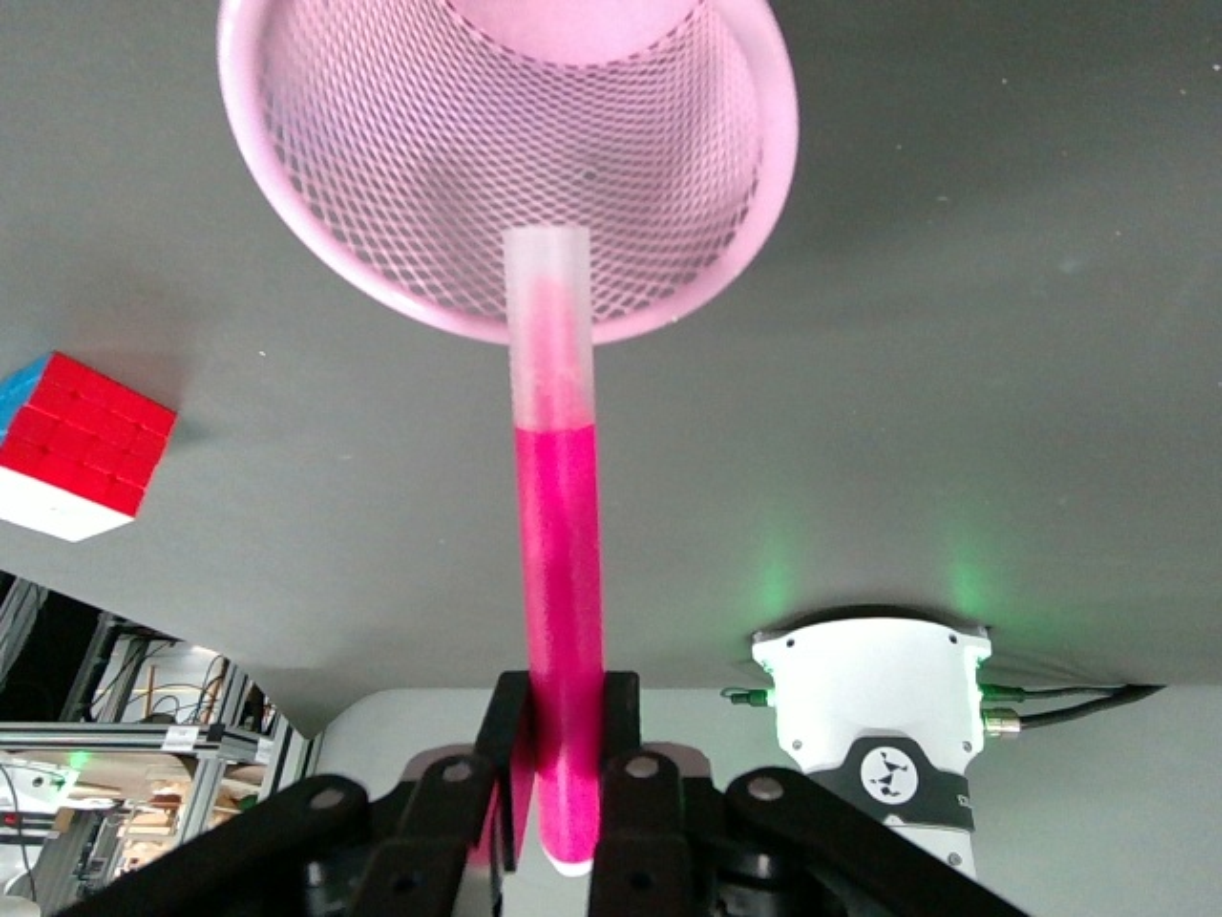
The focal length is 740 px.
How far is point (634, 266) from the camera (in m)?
0.154
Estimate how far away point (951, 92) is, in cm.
20.3
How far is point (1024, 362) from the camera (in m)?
0.300
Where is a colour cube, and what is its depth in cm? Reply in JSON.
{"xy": [83, 440], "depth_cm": 33.1}
